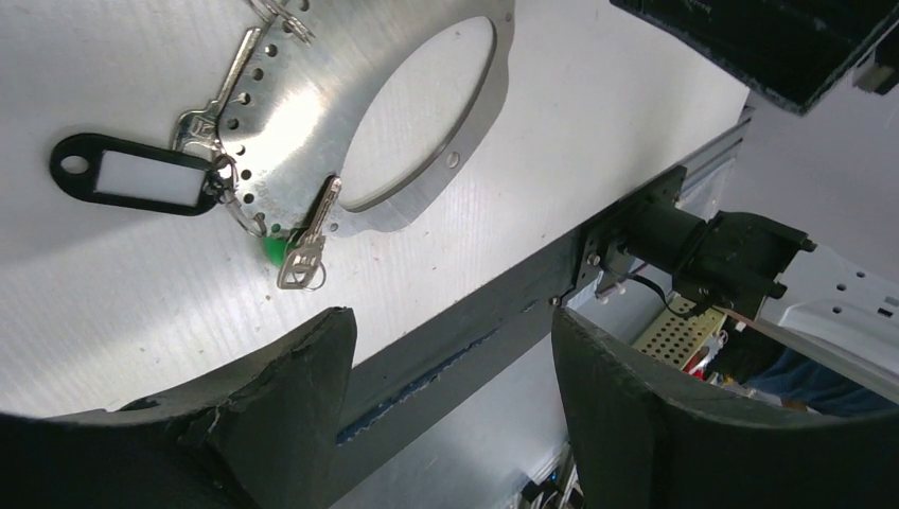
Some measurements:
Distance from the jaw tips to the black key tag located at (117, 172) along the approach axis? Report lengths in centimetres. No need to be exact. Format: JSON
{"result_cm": 3}
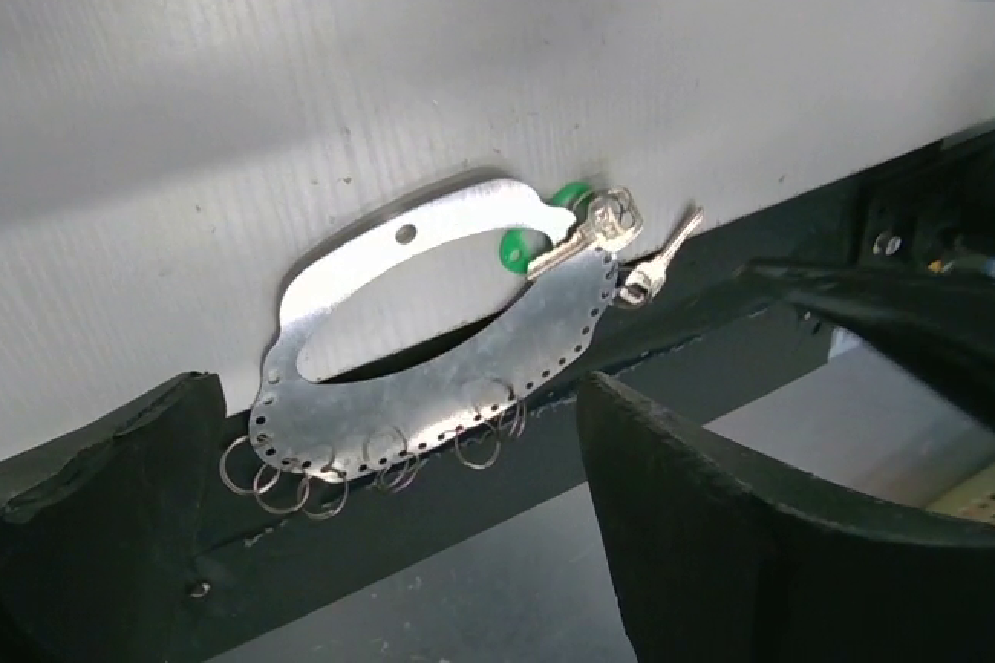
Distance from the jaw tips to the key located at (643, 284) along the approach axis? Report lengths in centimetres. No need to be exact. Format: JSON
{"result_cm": 13}
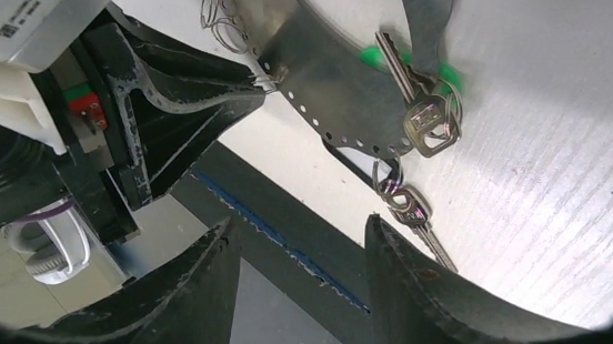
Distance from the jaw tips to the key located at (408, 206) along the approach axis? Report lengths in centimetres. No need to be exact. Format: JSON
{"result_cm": 5}
